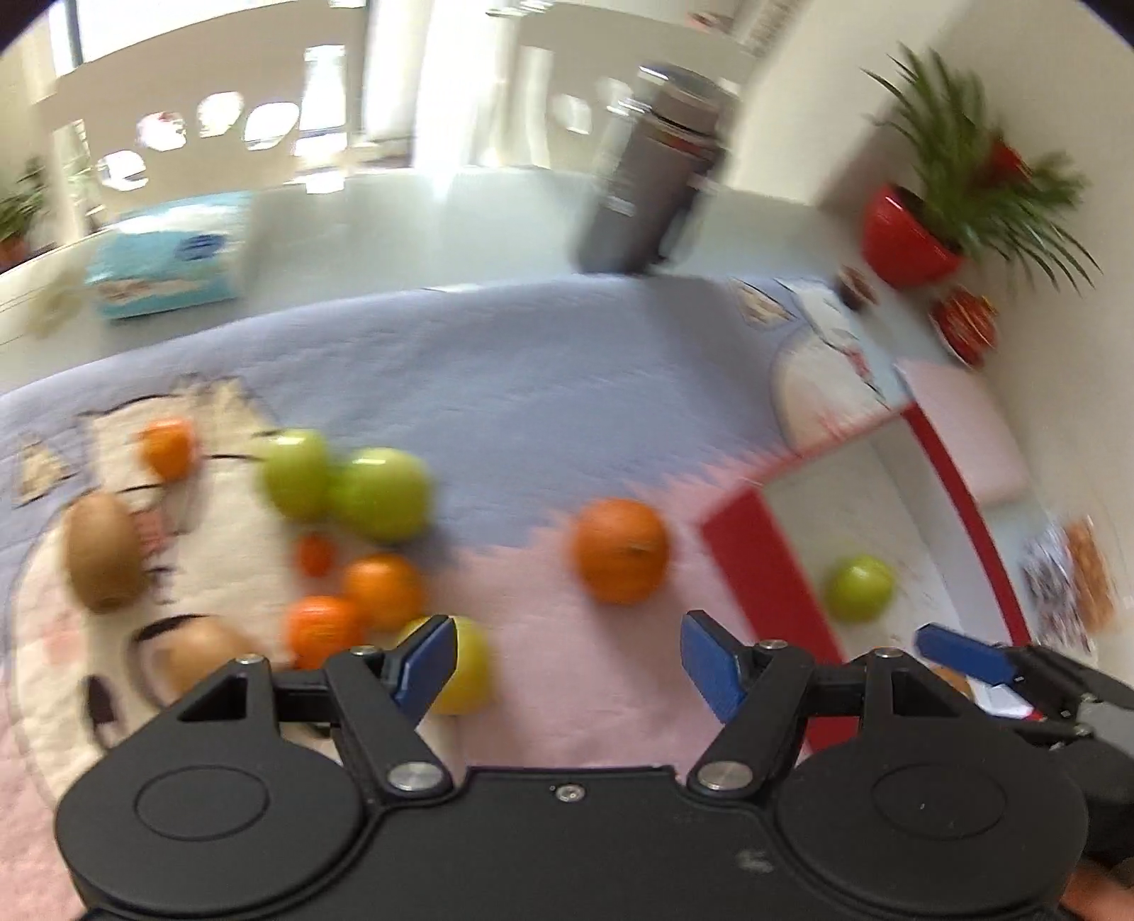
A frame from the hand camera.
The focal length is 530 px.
The loose orange — how wide is it in reality?
A) 2.1 inches
B) 3.7 inches
Answer:
A
Which one is farther, camera-wise: the loose orange or the quilted cloth?
A) the quilted cloth
B) the loose orange
Answer:
A
